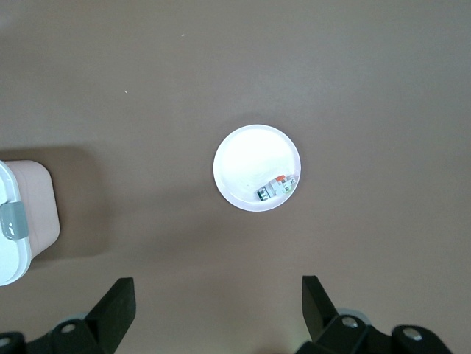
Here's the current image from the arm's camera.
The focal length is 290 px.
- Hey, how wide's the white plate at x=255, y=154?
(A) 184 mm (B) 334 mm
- A
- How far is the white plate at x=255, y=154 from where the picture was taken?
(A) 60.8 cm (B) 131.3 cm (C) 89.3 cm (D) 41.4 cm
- A
